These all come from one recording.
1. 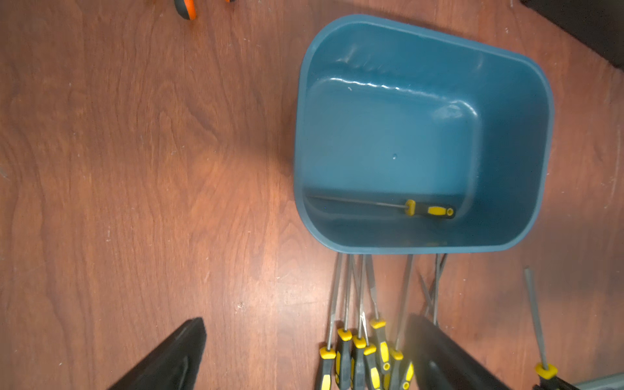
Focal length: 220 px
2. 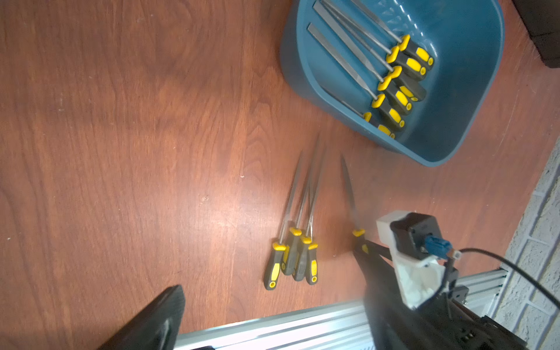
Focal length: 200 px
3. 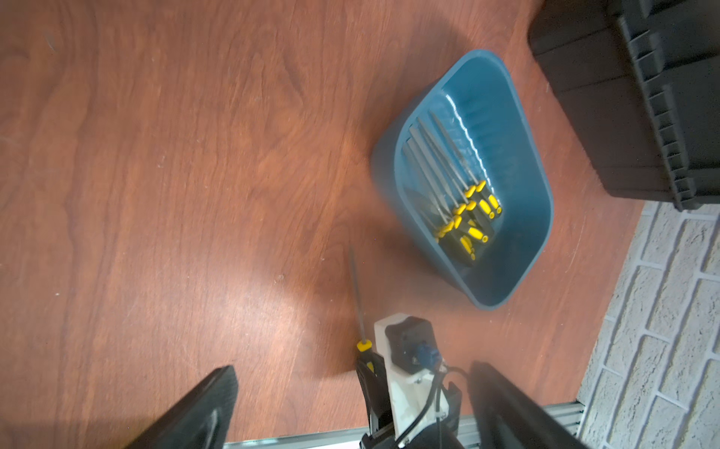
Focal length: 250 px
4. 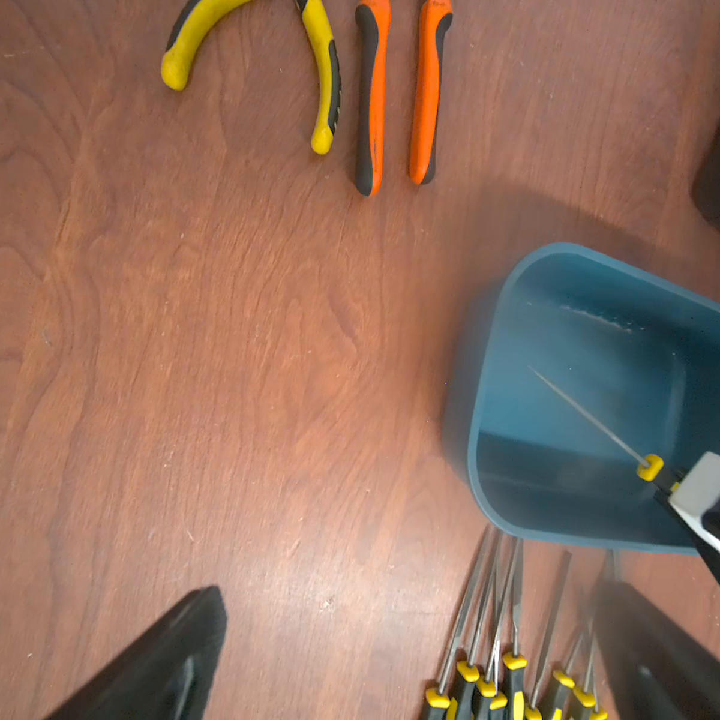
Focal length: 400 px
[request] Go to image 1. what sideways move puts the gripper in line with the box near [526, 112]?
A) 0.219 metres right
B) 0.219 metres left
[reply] A
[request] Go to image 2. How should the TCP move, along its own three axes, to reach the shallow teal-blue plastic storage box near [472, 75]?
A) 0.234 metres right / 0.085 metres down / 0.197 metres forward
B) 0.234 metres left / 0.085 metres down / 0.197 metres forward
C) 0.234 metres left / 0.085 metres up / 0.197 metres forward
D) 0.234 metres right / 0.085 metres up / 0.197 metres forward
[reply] D
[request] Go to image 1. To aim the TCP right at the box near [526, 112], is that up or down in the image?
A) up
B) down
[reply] A
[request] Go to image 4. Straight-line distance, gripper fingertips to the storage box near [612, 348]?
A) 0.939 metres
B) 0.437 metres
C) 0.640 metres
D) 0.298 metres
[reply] D
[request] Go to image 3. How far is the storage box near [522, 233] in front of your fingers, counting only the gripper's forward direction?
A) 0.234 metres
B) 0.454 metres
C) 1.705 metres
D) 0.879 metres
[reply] A
